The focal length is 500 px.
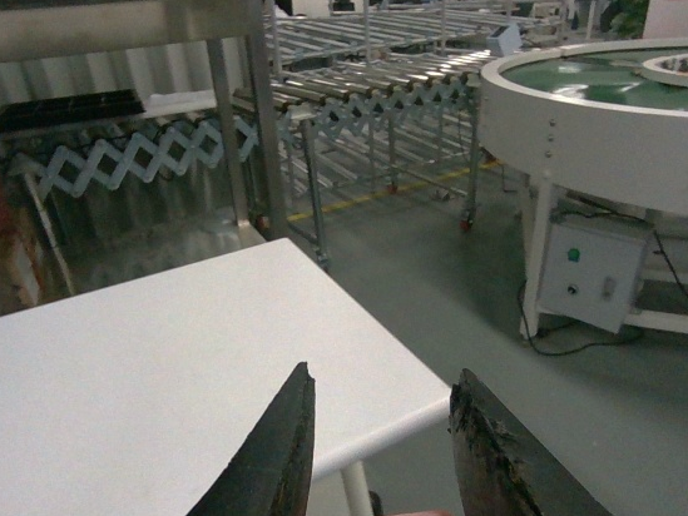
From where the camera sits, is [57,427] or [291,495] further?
[57,427]

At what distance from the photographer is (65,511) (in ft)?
1.437

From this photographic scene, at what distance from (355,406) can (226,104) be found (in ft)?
3.767

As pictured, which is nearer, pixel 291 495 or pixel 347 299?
pixel 291 495

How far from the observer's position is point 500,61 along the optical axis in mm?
2029

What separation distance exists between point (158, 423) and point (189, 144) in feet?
4.266

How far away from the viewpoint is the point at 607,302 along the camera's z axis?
1526 mm

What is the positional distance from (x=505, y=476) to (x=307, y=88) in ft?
7.176

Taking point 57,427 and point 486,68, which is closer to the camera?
point 57,427

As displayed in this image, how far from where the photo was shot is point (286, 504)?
7.5cm

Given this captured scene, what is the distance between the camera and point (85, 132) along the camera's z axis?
157.5cm

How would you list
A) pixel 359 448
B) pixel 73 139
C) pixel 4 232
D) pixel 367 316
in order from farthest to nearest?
pixel 73 139 > pixel 4 232 > pixel 367 316 > pixel 359 448

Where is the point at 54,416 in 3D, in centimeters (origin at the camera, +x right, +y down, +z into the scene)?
(-32.4, 17.8, 55.2)

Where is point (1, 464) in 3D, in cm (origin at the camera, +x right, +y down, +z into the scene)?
(-34.5, 20.8, 49.5)

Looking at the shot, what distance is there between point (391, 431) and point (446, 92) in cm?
201.2

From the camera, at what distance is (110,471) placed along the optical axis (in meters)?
0.475

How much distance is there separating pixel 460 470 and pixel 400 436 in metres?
0.422

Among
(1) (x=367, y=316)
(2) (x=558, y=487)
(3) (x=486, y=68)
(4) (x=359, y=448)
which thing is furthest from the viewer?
(3) (x=486, y=68)

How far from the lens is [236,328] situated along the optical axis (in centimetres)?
67.3

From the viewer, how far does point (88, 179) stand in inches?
60.90

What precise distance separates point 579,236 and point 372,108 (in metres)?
0.985

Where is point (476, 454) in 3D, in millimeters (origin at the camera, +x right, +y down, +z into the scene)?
(22, 33, 83)

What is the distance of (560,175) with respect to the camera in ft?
4.754
